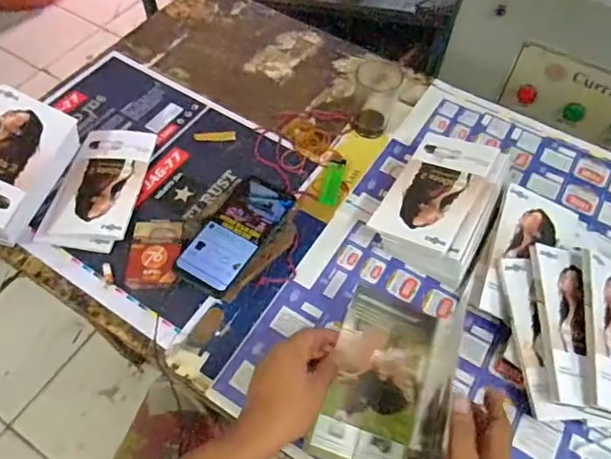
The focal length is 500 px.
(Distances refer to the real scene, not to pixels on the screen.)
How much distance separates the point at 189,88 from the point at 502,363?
1.969 feet

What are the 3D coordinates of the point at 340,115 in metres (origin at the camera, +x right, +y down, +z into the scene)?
(0.054, -0.174, 0.757)

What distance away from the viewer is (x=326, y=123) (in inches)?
29.58

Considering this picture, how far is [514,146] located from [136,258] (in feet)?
1.840

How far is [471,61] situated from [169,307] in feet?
1.986

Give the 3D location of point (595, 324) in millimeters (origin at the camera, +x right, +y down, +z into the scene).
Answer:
(311, 102, 532)

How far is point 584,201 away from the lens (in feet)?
2.277

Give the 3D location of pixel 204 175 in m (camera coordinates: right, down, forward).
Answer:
(-0.142, -0.076, 0.700)

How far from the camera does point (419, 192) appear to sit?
63.1cm

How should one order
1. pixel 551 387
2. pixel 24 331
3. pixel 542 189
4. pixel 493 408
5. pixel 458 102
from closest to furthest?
pixel 493 408 < pixel 551 387 < pixel 542 189 < pixel 458 102 < pixel 24 331

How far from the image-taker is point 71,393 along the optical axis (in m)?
1.248

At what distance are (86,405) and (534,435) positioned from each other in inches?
42.44

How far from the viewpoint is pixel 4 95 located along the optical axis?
25.34 inches

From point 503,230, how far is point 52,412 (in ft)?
3.798

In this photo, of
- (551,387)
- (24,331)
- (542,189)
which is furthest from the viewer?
(24,331)

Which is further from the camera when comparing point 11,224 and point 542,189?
point 542,189

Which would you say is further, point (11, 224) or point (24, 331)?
point (24, 331)

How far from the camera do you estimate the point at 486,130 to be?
76.2 centimetres

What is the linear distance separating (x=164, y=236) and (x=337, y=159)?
0.264 meters

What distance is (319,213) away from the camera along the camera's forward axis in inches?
26.22

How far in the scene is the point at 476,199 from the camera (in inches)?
24.03

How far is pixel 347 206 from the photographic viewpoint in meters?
0.674

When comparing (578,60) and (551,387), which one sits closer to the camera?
(551,387)
